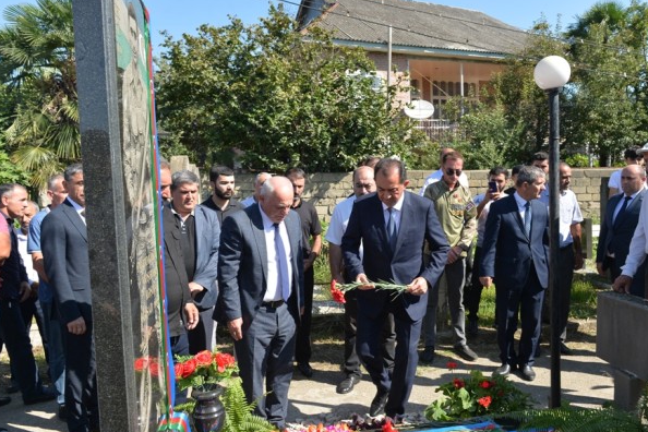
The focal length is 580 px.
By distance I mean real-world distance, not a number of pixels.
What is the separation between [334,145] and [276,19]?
3.66 metres

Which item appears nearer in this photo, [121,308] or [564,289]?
[121,308]

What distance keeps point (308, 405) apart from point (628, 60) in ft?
61.8

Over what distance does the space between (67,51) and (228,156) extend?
429 cm

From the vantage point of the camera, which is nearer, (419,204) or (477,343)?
(419,204)

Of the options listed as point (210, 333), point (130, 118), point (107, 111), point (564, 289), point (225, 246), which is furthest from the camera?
point (564, 289)

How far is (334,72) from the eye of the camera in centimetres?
1332

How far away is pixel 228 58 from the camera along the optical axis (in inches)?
558

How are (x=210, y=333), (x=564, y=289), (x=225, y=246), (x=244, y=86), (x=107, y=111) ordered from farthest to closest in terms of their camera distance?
(x=244, y=86)
(x=564, y=289)
(x=210, y=333)
(x=225, y=246)
(x=107, y=111)

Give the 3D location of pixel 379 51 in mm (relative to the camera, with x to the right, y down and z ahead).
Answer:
(2234, -6647, 23258)

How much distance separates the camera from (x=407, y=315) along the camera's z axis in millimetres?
4368

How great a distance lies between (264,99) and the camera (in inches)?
511

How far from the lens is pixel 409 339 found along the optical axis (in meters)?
4.37

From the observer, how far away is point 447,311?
7.07 m

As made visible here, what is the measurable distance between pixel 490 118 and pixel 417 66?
28.3 feet

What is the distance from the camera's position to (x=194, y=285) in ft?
16.1

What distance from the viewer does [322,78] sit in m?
13.3

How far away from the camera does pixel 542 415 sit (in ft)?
10.4

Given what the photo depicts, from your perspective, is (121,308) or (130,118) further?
(130,118)

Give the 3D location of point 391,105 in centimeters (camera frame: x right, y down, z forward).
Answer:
(161, -265, 1373)

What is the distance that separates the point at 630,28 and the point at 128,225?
2555cm

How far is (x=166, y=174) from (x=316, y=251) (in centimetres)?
172

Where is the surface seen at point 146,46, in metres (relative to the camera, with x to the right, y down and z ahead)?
(-0.72, -0.69, 2.35)
